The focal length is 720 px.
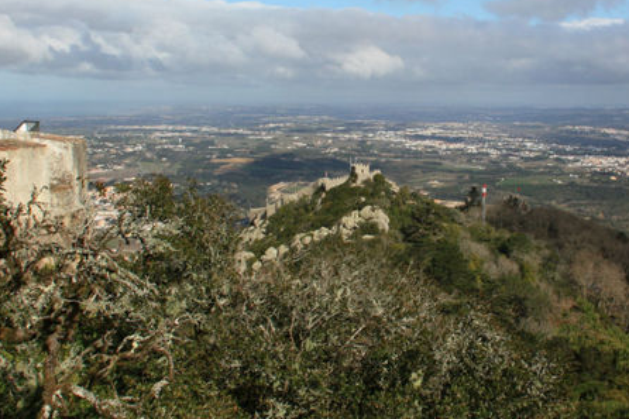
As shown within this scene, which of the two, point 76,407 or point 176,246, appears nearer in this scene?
point 76,407

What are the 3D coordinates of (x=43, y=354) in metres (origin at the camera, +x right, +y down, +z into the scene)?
(-3.19, 1.72, 8.85)

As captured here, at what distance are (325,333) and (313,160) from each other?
6241 centimetres

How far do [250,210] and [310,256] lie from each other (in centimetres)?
2144

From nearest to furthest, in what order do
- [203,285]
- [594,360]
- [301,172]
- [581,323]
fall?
[203,285]
[594,360]
[581,323]
[301,172]

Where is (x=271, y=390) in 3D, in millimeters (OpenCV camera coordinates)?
(-563, 2460, 9945)

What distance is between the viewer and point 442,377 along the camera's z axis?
10.3 meters

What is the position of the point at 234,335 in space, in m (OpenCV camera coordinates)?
(-1.14, 1.83, 10.64)

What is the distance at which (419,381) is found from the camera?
1020 centimetres

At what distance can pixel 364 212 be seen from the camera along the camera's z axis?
31.4 m

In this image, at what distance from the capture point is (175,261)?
40.1 ft

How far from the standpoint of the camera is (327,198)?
122 ft

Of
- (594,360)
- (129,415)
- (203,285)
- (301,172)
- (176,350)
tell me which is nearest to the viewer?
(129,415)

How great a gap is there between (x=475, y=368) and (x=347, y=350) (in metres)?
1.92

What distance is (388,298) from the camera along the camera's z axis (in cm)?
1312

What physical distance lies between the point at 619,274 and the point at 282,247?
2101 cm

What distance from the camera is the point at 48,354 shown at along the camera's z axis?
801cm

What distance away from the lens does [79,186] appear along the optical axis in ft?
41.7

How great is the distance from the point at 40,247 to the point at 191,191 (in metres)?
5.95

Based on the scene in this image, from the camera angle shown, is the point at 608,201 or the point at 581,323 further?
the point at 608,201

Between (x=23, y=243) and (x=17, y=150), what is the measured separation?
10.4ft

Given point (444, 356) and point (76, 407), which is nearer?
point (76, 407)

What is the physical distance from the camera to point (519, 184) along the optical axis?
7749cm
